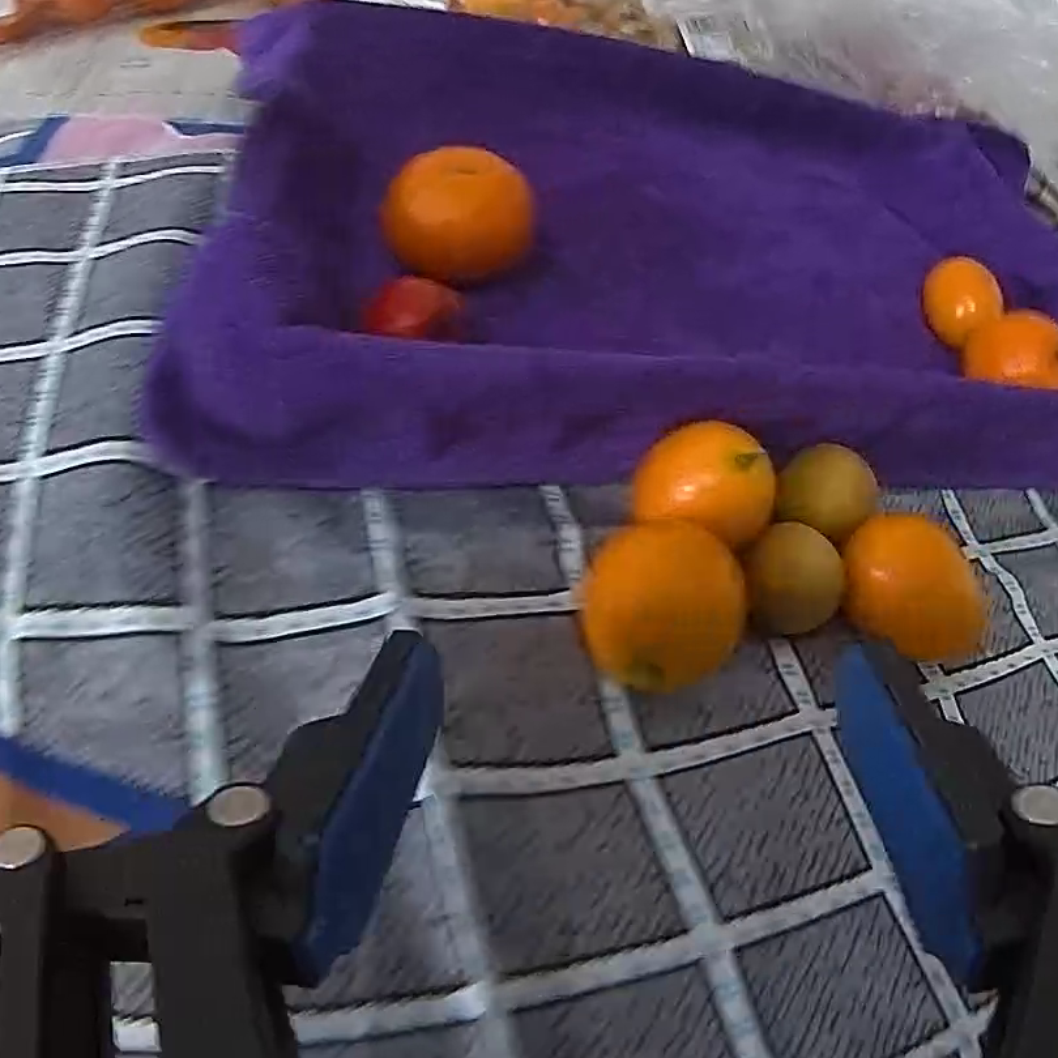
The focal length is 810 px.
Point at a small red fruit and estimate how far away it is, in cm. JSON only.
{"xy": [409, 304], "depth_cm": 18.0}
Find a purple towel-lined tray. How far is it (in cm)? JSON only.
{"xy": [736, 233], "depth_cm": 29.2}
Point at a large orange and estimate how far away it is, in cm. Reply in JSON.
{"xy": [460, 209], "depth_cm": 20.1}
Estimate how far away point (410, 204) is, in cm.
20.0
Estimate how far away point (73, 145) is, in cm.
21.1
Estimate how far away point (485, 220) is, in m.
0.204
